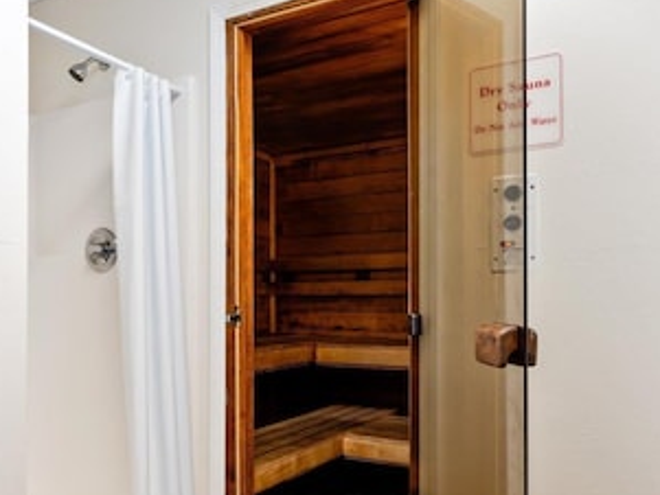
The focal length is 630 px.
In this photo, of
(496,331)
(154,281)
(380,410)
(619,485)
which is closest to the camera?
(496,331)

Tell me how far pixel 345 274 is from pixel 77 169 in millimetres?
2679

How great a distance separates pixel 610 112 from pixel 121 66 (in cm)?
144

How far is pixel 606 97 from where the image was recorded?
1.83m

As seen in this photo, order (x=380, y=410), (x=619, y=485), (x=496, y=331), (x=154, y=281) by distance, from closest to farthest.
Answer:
(x=496, y=331) → (x=619, y=485) → (x=154, y=281) → (x=380, y=410)

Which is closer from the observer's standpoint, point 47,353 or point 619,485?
point 619,485

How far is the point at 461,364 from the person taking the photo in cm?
168

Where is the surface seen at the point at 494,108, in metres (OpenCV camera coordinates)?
(0.35, -0.30, 1.55)

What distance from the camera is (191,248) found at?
2305 millimetres

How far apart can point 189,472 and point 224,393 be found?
30cm

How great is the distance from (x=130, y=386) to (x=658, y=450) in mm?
1467

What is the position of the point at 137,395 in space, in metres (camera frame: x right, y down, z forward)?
(-0.64, 0.49, 1.97)

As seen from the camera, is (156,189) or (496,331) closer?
(496,331)

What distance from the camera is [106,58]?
6.69 feet

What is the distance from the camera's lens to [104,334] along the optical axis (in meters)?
2.28

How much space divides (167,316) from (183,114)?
0.77 metres

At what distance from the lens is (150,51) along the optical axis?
2460mm

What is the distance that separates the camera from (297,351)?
3899 mm

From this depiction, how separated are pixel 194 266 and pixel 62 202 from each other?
25.6 inches

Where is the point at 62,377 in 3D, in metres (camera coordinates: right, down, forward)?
(-1.08, 0.53, 2.35)

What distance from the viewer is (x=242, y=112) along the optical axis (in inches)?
91.2

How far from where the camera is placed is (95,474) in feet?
7.42

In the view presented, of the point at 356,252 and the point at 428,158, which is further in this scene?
the point at 356,252
